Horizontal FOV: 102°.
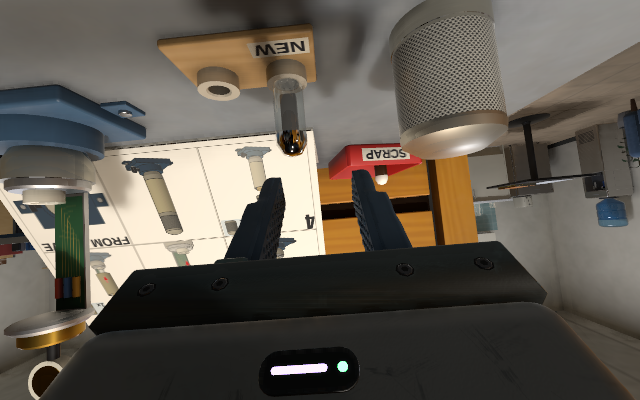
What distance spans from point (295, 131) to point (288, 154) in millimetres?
16

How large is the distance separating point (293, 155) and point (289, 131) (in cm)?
1.6

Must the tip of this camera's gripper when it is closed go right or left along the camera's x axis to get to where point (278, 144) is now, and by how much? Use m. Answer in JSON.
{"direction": "left", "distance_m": 0.026}

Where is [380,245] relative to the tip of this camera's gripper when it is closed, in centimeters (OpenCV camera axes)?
(2.4, 2.5, -6.6)

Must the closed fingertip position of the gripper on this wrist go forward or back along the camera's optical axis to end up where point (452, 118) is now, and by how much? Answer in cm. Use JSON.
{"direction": "back", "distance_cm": 3.2}

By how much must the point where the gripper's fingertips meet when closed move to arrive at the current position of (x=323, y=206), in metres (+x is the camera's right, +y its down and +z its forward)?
(0.010, 0.023, 0.446)

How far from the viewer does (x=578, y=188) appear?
4105 mm

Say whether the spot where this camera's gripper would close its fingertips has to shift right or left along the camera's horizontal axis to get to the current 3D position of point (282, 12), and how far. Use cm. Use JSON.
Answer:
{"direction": "left", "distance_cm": 1.8}

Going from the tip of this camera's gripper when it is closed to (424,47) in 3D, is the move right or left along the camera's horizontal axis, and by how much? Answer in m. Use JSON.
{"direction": "right", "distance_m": 0.058}

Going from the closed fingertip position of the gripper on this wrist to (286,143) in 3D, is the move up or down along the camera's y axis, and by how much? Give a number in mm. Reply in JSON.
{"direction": "up", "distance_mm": 29}

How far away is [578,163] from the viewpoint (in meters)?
4.068

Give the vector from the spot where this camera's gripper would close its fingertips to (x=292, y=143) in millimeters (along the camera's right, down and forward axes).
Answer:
(-16, -29, 6)

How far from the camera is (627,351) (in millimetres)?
3231

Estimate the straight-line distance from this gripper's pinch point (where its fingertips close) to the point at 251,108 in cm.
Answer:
13.4

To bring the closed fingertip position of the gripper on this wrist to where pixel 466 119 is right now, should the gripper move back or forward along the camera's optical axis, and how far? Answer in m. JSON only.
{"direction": "back", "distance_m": 0.034}

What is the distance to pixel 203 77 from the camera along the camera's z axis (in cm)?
17.0

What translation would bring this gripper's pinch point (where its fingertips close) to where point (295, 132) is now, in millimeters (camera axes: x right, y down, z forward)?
(-14, -36, 6)

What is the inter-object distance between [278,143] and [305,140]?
0.018 m

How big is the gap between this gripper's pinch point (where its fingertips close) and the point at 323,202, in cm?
42.5

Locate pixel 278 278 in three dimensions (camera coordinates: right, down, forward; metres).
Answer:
(-0.011, 0.021, 0.071)
